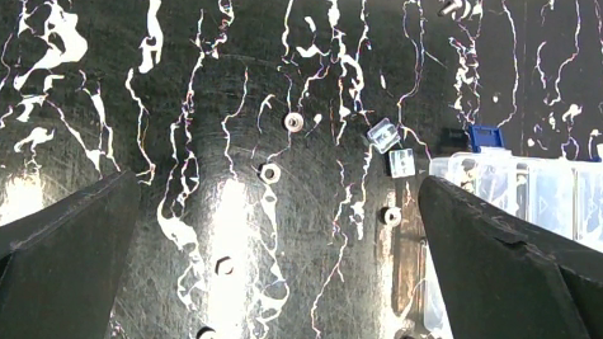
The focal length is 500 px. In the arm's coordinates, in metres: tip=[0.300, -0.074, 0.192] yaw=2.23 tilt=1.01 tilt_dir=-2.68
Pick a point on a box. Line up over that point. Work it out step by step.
Box: pixel (563, 194)
Where the gripper would land: (194, 181)
Offset right in the image ≈ 0.308 m
Offset up in the image ≈ -0.008 m
Image right, in the arm's axes = (cos(yaw), sin(yaw)) = (cos(2.23), sin(2.23)) = (-0.612, 0.790)
Image up, in the arm's axes = (-sin(yaw), cos(yaw)) = (-0.790, -0.612)
Move = offset right * image right + offset up * image up = 0.308 * (-0.612, 0.790) + (-0.008) * (-0.790, -0.612) = (-0.182, 0.248) m
New position = tip + move = (0.300, -0.074) + (-0.182, 0.248) = (0.118, 0.174) m
Distance to move = sqrt((-0.182)^2 + 0.248^2) = 0.308 m
Lined up to begin with (within 0.02 m)? 0.308 >= 0.02, so no
